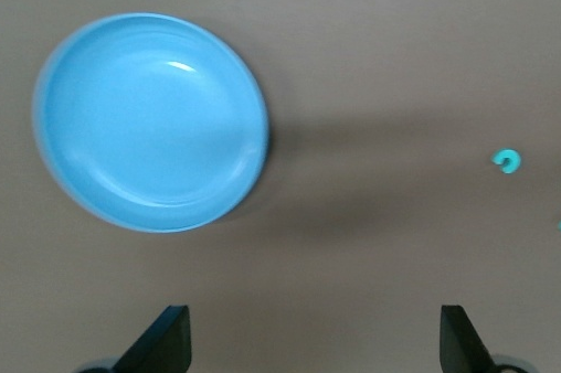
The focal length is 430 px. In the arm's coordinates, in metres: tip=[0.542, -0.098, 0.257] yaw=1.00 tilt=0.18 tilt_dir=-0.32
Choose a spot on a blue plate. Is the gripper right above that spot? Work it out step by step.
Blue plate: at (152, 125)
Going straight down, the gripper lands at: (320, 146)
Error right in the image ≈ -0.153 m
Error up in the image ≈ 0.028 m
Image right, in the arm's axes = (cos(yaw), sin(yaw)) = (cos(1.00), sin(1.00)) = (0.540, 0.841)
Image up, in the arm's axes = (-sin(yaw), cos(yaw)) = (-0.841, 0.540)
Move = error right · image right + error up · image up = -0.153 · (0.540, 0.841) + 0.028 · (-0.841, 0.540) = (-0.106, -0.114) m
Goal = tip + move = (0.542, -0.098) + (-0.106, -0.114) = (0.436, -0.212) m
Distance to move = √((-0.106)² + (-0.114)²) = 0.156 m
Lined up (within 0.02 m)? 0.156 ≥ 0.02, so no
